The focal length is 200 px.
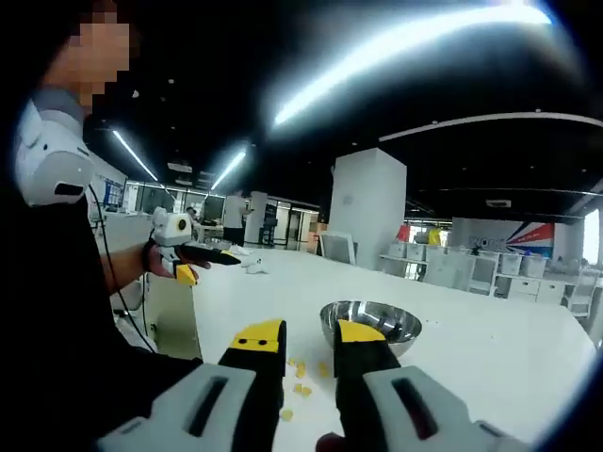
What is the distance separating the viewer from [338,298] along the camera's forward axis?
705mm

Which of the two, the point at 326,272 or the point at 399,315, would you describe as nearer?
the point at 399,315

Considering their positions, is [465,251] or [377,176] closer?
[465,251]

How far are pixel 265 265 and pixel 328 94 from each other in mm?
2357

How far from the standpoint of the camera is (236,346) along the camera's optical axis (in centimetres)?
7.0

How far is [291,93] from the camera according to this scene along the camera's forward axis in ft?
7.408

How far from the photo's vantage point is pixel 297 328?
44.2 cm

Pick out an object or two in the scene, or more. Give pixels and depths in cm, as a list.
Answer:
- bowl (382, 320): 37.4 cm

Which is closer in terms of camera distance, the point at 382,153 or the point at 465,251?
the point at 465,251

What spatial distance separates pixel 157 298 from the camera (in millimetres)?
1702

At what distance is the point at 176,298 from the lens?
1915mm

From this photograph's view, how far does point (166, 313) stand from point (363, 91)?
3452 mm

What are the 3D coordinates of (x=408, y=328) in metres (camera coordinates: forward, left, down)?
(0.324, -0.191, 0.201)

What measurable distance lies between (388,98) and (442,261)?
87.39 inches

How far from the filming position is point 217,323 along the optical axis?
38.2 cm

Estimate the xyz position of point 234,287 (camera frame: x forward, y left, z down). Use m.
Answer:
(0.666, 0.285, 0.223)

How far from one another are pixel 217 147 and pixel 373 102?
11.941 feet

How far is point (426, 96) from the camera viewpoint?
70.79 inches
